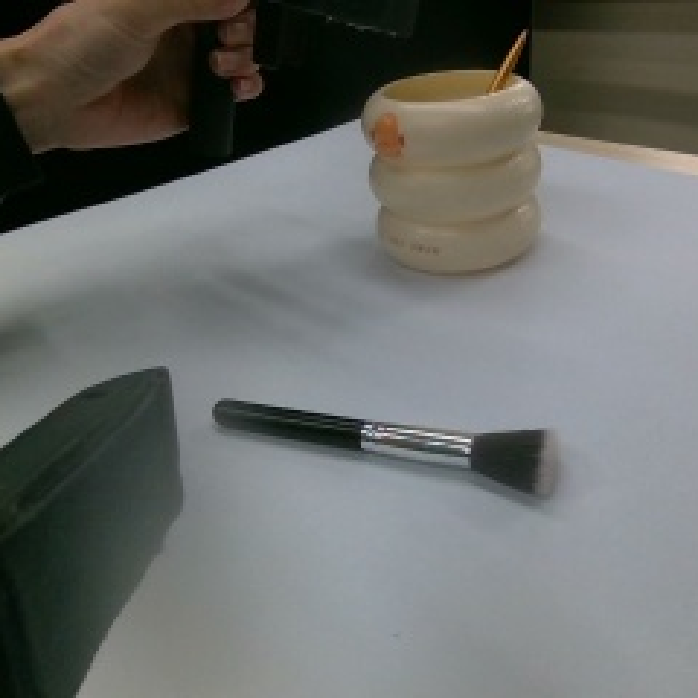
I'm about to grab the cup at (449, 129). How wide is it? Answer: 9.6 cm
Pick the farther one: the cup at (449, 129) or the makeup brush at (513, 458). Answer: the cup
